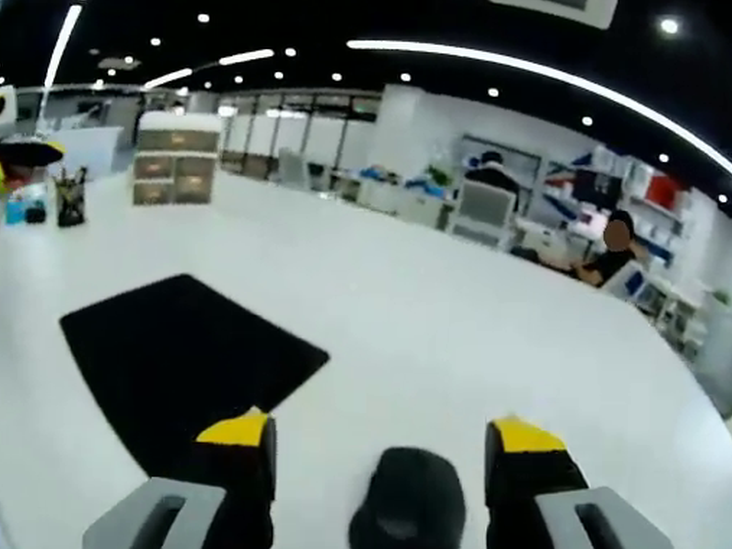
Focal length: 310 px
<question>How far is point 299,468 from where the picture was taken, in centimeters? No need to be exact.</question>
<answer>17 cm.</answer>
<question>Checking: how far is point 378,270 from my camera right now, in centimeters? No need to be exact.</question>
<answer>54 cm.</answer>
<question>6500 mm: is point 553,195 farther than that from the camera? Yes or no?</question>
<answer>No.</answer>
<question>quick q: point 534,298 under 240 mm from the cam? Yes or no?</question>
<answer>No.</answer>
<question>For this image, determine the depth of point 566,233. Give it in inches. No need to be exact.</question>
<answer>91 in.</answer>
